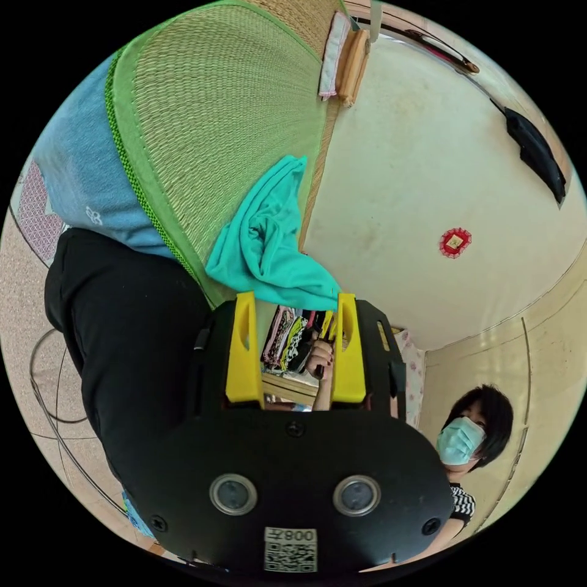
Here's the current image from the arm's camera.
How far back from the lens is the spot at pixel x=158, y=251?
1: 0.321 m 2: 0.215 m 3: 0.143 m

3

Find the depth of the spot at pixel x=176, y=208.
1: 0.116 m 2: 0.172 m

1

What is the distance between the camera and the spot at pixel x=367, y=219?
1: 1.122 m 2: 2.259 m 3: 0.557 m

1

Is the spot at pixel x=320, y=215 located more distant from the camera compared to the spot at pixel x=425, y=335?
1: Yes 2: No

2

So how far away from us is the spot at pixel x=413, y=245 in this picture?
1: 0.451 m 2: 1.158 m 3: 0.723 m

2

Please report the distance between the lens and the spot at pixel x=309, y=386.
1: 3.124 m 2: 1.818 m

2

